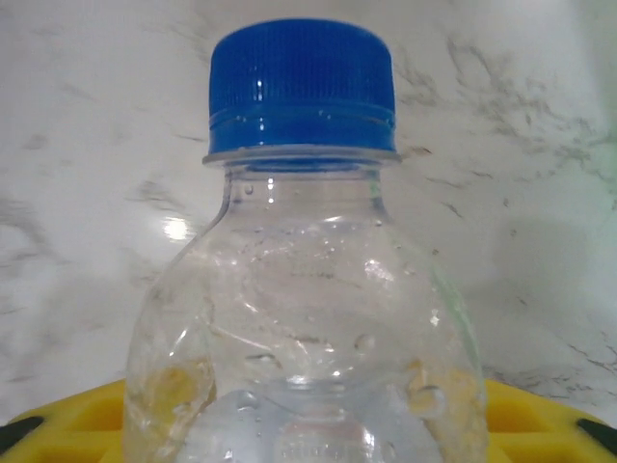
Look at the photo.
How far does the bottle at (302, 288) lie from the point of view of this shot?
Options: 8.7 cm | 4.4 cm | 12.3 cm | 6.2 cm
8.7 cm
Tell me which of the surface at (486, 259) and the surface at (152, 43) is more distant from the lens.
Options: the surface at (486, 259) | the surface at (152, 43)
the surface at (152, 43)
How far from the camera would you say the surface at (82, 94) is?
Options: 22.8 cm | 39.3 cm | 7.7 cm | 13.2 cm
22.8 cm
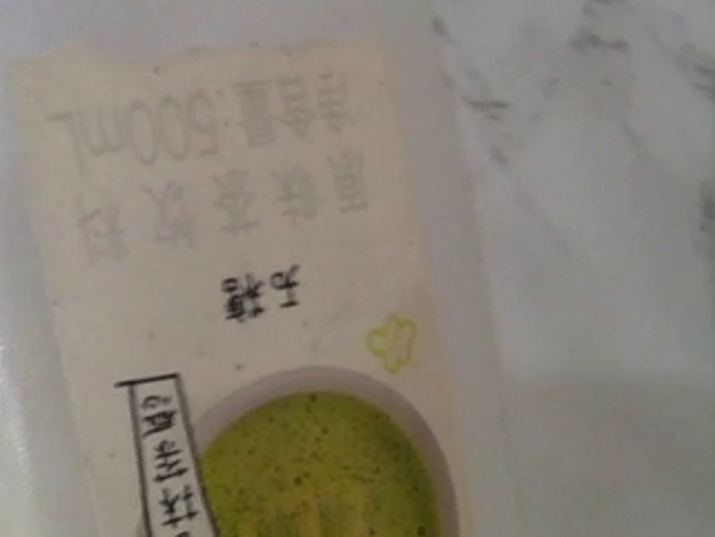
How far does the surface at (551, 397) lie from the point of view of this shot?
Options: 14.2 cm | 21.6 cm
14.2 cm
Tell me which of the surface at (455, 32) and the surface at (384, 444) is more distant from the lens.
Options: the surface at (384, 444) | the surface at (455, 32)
the surface at (455, 32)
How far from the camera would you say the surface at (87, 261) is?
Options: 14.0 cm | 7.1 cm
7.1 cm
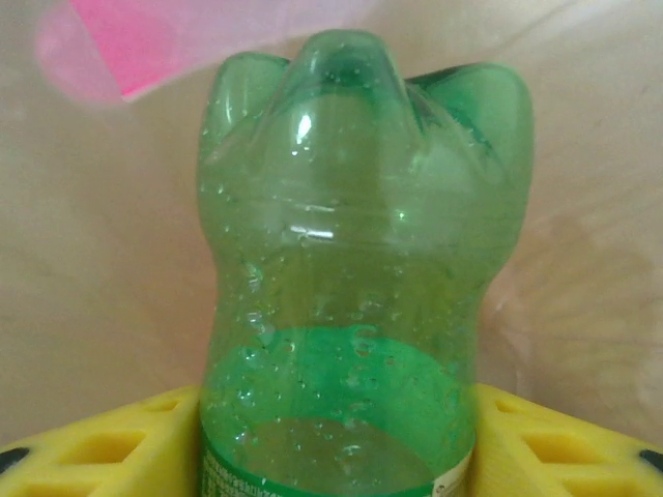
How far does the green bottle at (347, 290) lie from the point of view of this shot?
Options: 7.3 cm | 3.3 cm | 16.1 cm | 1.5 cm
7.3 cm
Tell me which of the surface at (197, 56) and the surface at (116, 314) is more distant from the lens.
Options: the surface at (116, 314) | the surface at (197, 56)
the surface at (116, 314)
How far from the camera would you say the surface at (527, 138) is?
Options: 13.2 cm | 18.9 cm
13.2 cm
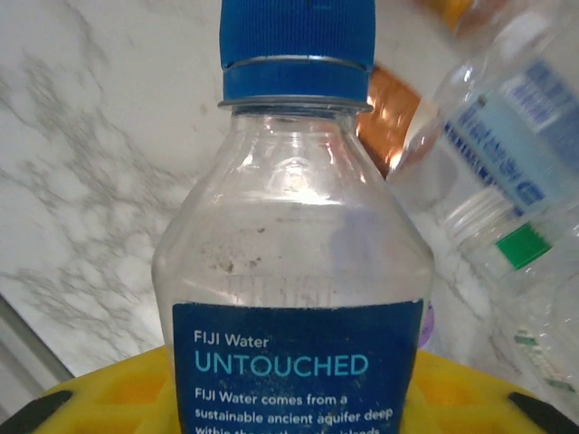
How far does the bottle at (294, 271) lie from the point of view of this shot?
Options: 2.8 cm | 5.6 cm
5.6 cm
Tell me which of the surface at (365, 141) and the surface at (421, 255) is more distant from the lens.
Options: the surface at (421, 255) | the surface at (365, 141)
the surface at (365, 141)
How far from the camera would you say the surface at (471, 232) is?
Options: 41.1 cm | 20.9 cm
20.9 cm
